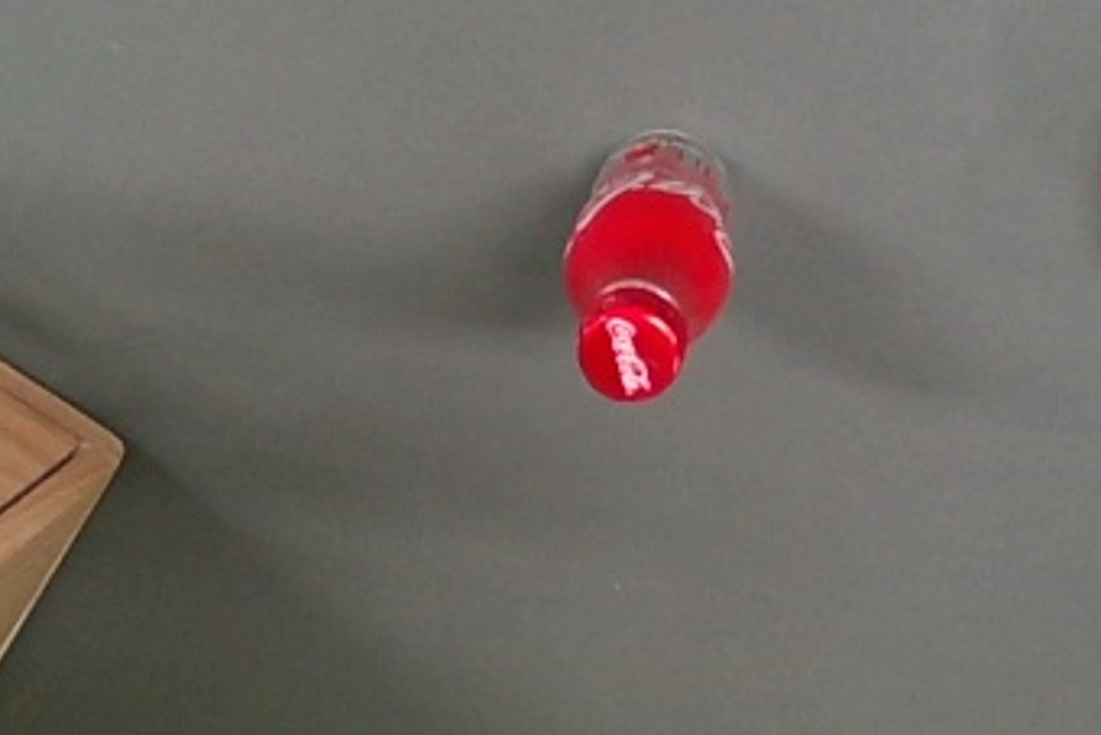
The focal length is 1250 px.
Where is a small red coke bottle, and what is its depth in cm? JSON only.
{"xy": [649, 250], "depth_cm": 34.7}
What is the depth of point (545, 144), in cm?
47.8
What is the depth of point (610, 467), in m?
0.526
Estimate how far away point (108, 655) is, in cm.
57.6
